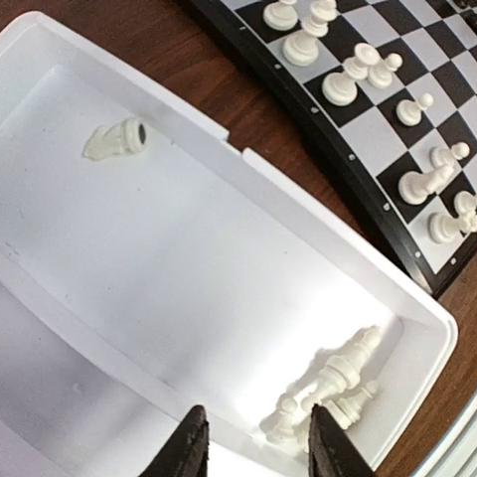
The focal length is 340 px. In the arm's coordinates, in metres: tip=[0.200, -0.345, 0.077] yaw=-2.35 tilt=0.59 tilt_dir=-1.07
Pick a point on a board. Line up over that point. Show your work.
Board: pixel (363, 148)
Where the gripper would land: (235, 374)
Offset right in the image ≈ 0.065 m
Offset up in the image ≈ 0.115 m
Image right, in the arm's axes = (cos(yaw), sin(yaw)) = (cos(-2.35), sin(-2.35)) = (-0.703, -0.711)
Image up, in the arm's axes = (-sin(yaw), cos(yaw)) = (0.711, -0.703)
Move = offset right × image right + offset up × image up = 0.065 × (-0.703, -0.711) + 0.115 × (0.711, -0.703) = (0.036, -0.127) m
New position = tip + move = (0.200, -0.345) + (0.036, -0.127) = (0.236, -0.472) m
Distance to move = √(0.036² + (-0.127)²) = 0.132 m
Lined up before moving (within 0.02 m)? 0.132 ≥ 0.02, so no
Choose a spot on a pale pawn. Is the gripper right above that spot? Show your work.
Pale pawn: pixel (279, 15)
Where the gripper would land: (235, 374)
Offset right in the image ≈ 0.019 m
Offset up in the image ≈ 0.192 m
Image right, in the arm's axes = (cos(yaw), sin(yaw)) = (cos(-2.35), sin(-2.35)) = (-0.703, -0.711)
Image up, in the arm's axes = (-sin(yaw), cos(yaw)) = (0.711, -0.703)
Move = offset right × image right + offset up × image up = 0.019 × (-0.703, -0.711) + 0.192 × (0.711, -0.703) = (0.123, -0.148) m
New position = tip + move = (0.200, -0.345) + (0.123, -0.148) = (0.323, -0.493) m
Distance to move = √(0.123² + (-0.148)²) = 0.192 m
Lined up (within 0.02 m)? 0.192 ≥ 0.02, so no
